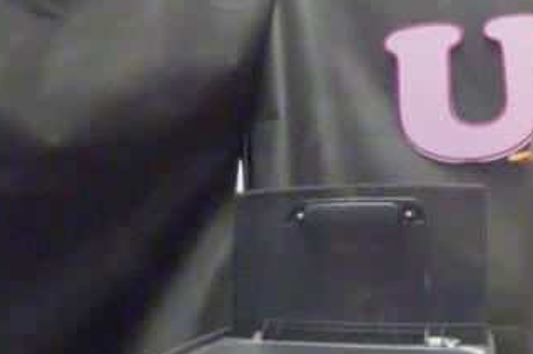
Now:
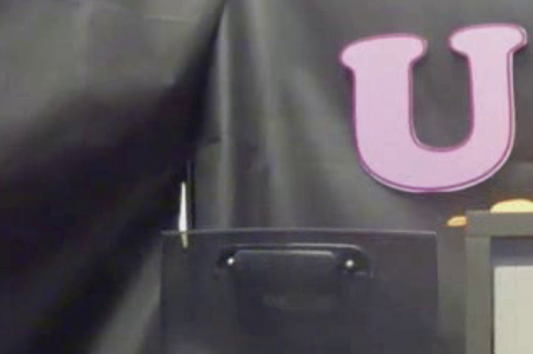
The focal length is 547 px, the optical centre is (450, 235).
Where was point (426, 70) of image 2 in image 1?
[463, 55]
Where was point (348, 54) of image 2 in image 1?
[391, 41]
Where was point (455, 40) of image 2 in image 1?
[488, 28]
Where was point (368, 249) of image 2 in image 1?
[425, 201]
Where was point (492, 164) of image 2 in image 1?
[524, 136]
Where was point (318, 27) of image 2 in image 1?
[361, 17]
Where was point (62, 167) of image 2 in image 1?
[141, 134]
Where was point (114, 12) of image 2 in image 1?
out of view
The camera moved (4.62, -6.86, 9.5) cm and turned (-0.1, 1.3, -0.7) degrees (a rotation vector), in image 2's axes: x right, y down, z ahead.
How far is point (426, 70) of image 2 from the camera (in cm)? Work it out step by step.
In image 1: (463, 55)
Lens distortion: too large to triangulate
Estimated depth ≈ 85.3 cm
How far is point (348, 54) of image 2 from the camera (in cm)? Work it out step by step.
In image 1: (391, 41)
Lens distortion: too large to triangulate
Estimated depth ≈ 86.8 cm
